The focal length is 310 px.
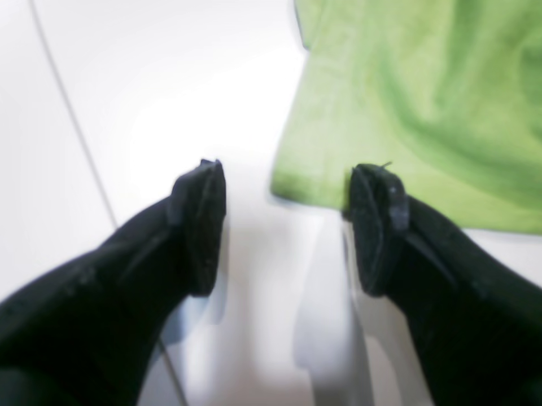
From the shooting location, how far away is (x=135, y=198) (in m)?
0.13

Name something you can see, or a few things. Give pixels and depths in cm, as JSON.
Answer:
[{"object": "t-shirt", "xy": [460, 113], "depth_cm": 12.3}]

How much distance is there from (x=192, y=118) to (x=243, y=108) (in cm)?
2.3

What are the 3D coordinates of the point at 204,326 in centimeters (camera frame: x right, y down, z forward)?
(-2.5, 4.8, 12.0)

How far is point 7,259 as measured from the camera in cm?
12.1

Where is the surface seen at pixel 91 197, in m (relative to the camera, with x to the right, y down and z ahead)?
(-0.072, -0.002, 0.129)

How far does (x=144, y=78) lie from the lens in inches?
5.67

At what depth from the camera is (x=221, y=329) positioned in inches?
4.73

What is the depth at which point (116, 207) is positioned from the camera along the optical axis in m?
0.13

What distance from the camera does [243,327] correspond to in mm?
121

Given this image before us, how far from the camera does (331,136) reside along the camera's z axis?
0.424ft

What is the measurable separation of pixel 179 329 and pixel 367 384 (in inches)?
3.01

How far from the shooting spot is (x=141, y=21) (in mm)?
150

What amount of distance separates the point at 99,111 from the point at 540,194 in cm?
19.4

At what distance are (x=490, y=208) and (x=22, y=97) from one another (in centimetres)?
20.5
